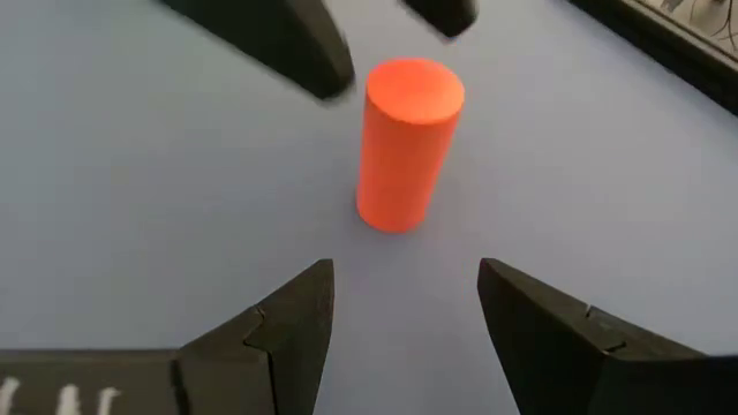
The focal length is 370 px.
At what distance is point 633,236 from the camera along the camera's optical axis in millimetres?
149

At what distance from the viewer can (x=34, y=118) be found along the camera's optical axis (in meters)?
0.158

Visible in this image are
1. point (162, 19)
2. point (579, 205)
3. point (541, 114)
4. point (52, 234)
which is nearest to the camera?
point (52, 234)

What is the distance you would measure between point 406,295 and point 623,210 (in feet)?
0.339

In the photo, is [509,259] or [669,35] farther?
[669,35]

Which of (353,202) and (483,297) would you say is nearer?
(483,297)

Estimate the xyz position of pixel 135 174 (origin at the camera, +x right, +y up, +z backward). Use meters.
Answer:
(-0.093, 0.014, -0.146)

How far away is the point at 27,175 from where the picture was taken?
0.464ft

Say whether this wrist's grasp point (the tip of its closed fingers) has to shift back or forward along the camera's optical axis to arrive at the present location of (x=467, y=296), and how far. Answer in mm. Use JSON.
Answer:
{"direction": "forward", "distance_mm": 19}

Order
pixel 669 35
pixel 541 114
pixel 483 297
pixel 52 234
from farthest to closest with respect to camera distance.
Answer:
pixel 669 35
pixel 541 114
pixel 52 234
pixel 483 297

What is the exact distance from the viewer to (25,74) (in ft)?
0.569

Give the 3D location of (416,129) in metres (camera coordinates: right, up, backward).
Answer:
(0.012, 0.021, -0.097)

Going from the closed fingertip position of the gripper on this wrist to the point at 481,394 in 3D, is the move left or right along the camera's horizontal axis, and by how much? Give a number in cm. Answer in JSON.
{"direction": "right", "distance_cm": 2.2}

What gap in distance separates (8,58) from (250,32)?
19.1 centimetres

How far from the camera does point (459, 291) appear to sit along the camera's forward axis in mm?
129

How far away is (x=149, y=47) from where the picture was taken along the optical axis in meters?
0.193

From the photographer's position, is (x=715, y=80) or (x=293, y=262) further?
(x=715, y=80)

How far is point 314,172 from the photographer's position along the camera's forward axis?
0.154 metres

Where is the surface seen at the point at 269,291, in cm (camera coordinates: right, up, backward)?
(-3.4, -2.7, -12.4)

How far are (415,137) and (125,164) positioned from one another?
0.121 meters

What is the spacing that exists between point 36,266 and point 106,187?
35 millimetres

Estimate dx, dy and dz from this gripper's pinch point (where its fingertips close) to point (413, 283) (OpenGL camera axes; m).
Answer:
(0.004, -0.007, -0.020)

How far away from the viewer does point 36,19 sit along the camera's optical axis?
0.652ft

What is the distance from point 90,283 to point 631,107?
0.256 m

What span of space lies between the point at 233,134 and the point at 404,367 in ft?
0.387

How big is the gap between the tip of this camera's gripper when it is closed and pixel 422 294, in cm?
2.2

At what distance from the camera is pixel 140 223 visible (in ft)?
0.439
